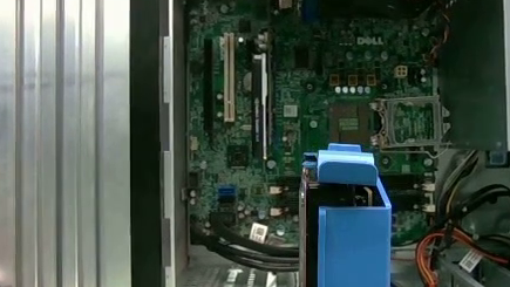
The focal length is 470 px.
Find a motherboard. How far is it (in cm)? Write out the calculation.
Pixel: (289, 81)
Edge pixels: (189, 116), (440, 116)
Span in the image = 440 - 189 = 251 px
Physical span ≈ 24.5 cm
Depth = focal length × physical span / span in the image = 470 × 24.5 / 251 = 45.9 cm
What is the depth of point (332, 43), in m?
0.464
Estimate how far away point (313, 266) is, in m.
0.131
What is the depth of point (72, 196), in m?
0.465
